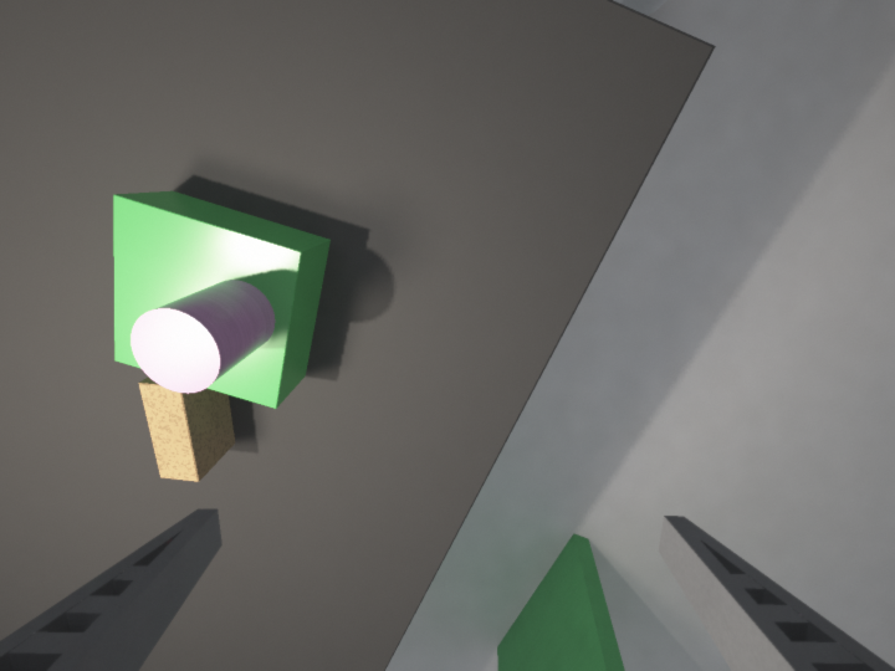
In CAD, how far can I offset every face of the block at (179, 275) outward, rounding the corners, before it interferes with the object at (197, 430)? 0.005 metres
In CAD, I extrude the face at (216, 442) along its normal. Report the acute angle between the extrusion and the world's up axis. 90 deg
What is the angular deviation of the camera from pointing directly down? 22 deg
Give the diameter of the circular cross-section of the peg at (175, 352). 0.049 metres
